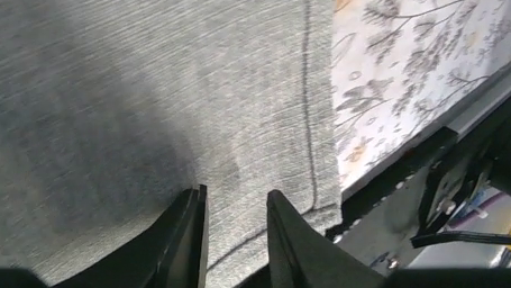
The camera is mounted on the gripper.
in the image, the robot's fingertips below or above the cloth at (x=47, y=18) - Below.
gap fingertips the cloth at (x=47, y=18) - 7.6 cm.
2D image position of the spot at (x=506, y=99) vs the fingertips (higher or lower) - Higher.
